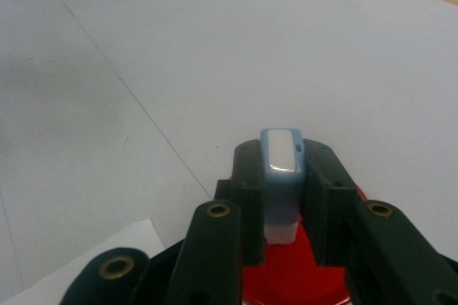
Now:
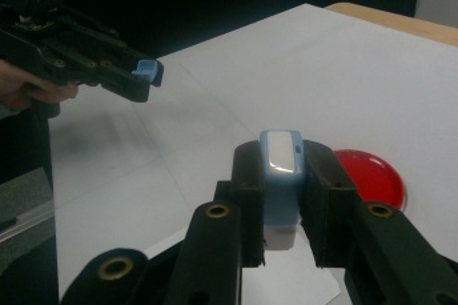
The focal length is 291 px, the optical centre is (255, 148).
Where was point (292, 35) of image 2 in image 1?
out of view
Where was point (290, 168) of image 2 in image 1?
moved
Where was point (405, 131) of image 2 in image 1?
[375, 118]
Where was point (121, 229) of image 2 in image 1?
out of view
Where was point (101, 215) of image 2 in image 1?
out of view
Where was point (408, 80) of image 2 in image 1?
[378, 40]
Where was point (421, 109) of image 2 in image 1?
[396, 85]
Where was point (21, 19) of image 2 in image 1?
out of view
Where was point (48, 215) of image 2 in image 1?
out of view
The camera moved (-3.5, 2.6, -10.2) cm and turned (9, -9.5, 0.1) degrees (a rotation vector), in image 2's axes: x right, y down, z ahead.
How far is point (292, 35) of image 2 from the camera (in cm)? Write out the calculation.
In image 1: out of view, so can't triangulate
Depth by eye ≈ 47.7 cm
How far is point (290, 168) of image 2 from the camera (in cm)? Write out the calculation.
In image 1: it moved, so can't triangulate
Depth by eye ≈ 8.0 cm
